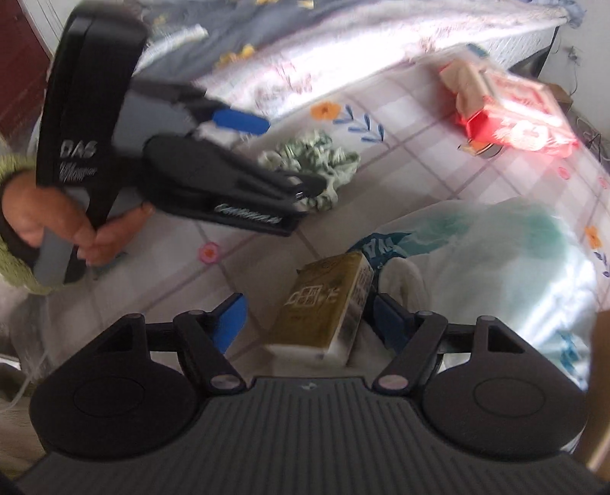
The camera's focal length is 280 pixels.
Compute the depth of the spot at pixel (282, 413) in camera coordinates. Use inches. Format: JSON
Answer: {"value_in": 1.9}
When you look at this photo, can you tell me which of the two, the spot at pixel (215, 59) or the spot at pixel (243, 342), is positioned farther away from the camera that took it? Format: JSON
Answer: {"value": "spot at pixel (215, 59)"}
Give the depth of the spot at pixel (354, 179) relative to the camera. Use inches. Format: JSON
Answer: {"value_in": 10.7}
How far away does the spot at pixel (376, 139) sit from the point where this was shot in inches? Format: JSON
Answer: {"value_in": 11.4}
